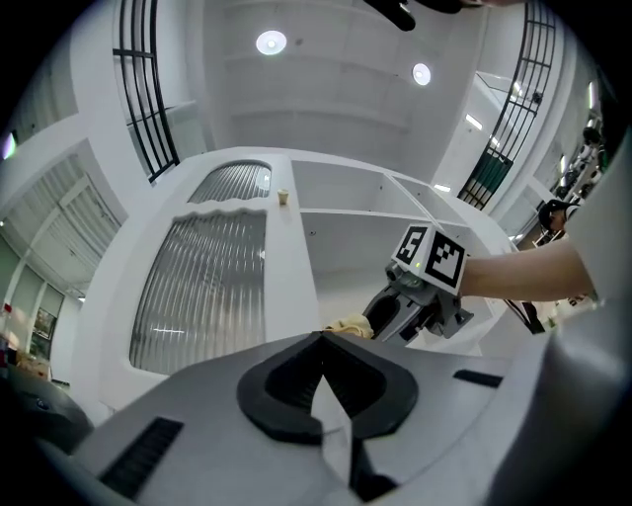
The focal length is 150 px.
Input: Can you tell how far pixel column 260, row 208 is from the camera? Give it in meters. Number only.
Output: 0.246
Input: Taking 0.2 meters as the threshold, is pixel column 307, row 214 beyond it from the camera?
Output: yes
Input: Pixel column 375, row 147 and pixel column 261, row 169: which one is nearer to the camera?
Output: pixel column 261, row 169
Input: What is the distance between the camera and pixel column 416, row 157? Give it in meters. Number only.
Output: 3.205
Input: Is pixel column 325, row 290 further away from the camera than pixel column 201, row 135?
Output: no
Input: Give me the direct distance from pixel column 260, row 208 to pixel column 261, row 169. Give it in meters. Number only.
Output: 0.207
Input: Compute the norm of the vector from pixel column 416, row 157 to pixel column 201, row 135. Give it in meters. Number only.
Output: 5.147
